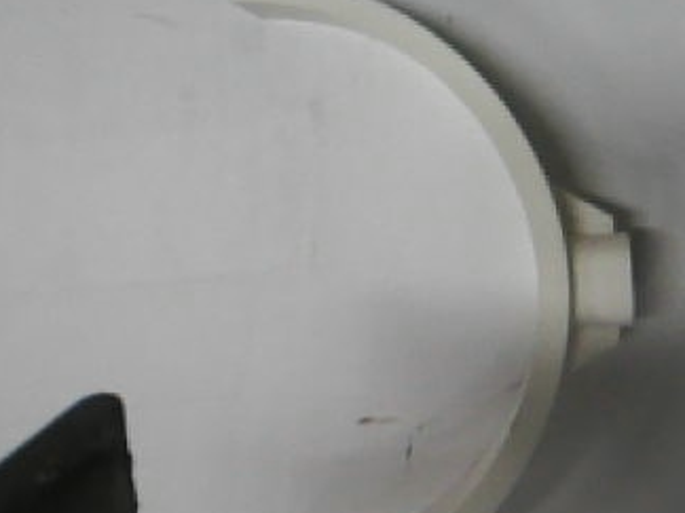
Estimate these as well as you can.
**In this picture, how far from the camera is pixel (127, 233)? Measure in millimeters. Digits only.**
225

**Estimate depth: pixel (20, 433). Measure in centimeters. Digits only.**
23.1

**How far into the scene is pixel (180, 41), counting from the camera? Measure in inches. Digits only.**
8.7

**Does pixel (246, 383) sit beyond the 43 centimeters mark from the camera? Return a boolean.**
False

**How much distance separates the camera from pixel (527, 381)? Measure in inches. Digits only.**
7.7

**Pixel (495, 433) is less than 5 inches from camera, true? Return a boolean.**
False

